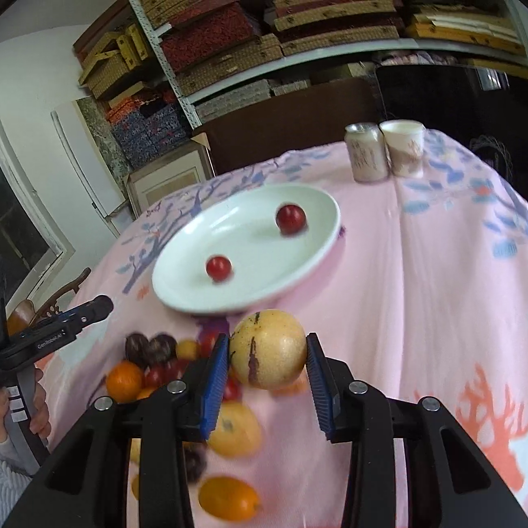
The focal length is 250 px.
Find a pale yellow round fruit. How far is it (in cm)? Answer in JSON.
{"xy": [269, 349], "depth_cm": 10.8}
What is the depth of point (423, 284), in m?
0.196
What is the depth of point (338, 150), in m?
0.496
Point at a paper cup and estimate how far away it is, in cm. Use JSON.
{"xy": [403, 146], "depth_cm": 29.4}
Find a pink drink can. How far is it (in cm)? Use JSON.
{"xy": [365, 151], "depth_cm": 32.5}
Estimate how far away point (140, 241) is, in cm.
52.9
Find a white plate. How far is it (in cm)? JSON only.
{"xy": [194, 280], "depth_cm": 31.9}
